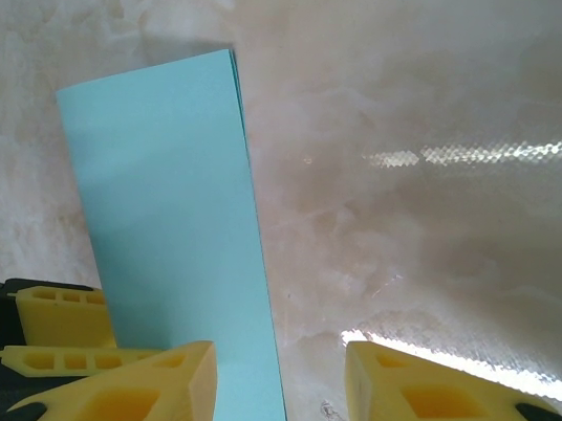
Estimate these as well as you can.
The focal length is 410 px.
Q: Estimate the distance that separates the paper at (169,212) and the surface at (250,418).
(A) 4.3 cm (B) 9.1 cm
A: (B)
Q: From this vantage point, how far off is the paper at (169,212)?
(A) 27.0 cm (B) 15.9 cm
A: (B)
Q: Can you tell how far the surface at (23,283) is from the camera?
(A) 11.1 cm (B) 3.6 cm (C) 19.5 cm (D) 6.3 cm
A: (C)
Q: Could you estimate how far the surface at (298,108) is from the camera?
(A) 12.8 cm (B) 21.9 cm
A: (A)
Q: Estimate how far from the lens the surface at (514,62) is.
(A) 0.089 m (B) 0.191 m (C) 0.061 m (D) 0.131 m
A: (A)
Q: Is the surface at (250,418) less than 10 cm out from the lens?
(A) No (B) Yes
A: (A)
